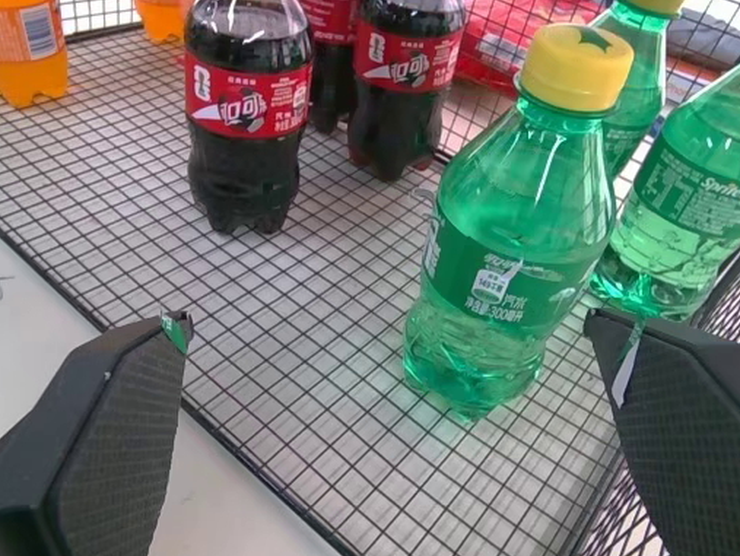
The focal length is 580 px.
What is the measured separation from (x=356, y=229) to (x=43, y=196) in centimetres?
18.4

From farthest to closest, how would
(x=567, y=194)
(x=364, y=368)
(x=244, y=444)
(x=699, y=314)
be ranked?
1. (x=699, y=314)
2. (x=364, y=368)
3. (x=244, y=444)
4. (x=567, y=194)

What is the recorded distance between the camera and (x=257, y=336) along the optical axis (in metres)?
0.279

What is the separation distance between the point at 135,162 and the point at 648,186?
0.297m

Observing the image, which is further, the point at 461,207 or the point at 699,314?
the point at 699,314

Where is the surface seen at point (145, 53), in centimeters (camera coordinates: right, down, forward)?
(-18.6, -18.6, 47.0)

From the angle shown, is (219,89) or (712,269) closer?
(219,89)

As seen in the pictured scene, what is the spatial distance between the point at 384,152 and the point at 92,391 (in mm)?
323

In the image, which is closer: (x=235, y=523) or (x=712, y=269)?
(x=235, y=523)

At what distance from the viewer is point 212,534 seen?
8.09 inches

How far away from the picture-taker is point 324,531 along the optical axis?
0.215 metres

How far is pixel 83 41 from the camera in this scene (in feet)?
1.527

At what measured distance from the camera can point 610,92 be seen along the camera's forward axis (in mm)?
171

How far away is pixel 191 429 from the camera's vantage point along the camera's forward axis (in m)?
0.234

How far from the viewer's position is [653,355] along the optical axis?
0.085 m

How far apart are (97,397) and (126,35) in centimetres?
50.8

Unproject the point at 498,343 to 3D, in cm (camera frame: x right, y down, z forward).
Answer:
(5.0, 2.6, 22.7)

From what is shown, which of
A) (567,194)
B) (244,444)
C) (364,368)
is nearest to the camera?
(567,194)

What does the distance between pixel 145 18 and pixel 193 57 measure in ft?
0.839

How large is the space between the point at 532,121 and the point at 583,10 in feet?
1.487

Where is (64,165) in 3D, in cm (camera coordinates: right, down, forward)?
(-18.7, -6.9, 34.3)

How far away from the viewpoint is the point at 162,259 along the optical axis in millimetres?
304

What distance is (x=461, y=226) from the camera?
201 millimetres
